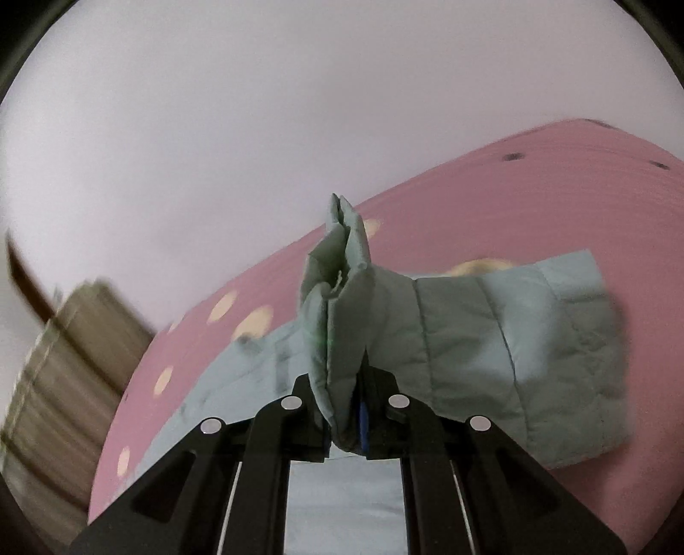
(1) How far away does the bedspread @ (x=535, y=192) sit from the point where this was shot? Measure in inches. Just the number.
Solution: 13.1
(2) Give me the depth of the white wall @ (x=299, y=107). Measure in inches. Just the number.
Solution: 21.7
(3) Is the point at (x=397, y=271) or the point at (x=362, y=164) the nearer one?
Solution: point at (x=397, y=271)
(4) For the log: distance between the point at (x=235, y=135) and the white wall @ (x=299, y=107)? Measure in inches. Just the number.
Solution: 7.7
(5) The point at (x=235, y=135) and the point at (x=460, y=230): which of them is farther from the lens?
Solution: point at (x=235, y=135)
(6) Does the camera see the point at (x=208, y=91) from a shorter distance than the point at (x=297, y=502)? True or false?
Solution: false
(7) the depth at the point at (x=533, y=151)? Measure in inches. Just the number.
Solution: 16.3
